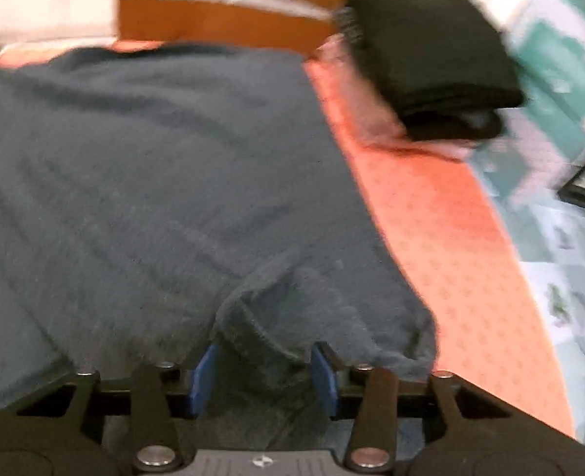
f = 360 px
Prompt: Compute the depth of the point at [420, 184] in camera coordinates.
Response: The camera is 357 mm from the point at [420, 184].

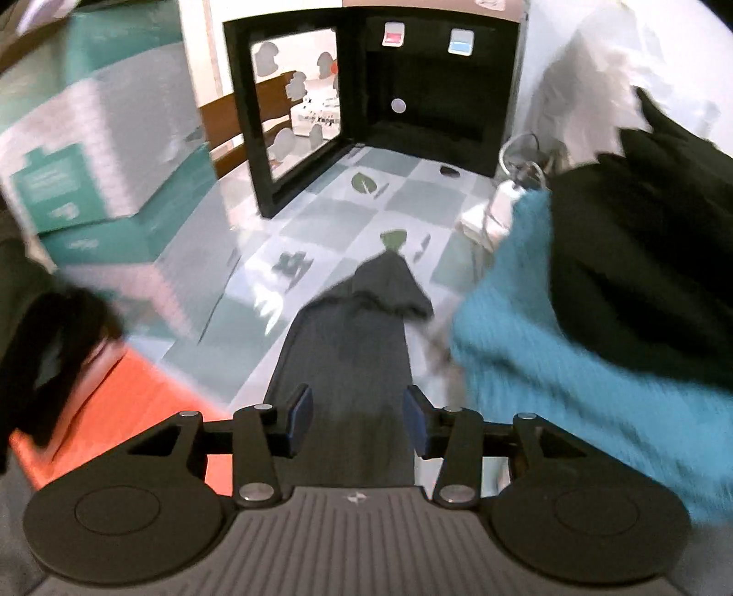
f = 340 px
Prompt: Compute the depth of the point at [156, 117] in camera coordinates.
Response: The camera is 191 mm from the point at [156, 117].

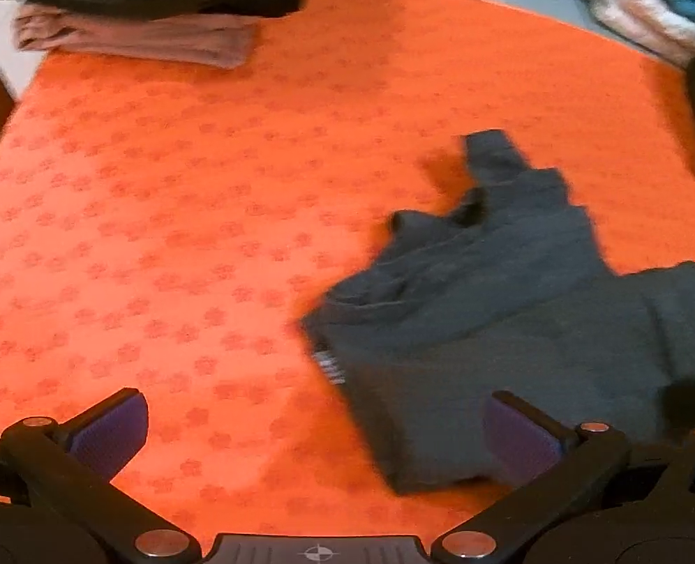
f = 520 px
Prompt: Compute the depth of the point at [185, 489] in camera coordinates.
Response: The camera is 253 mm from the point at [185, 489].

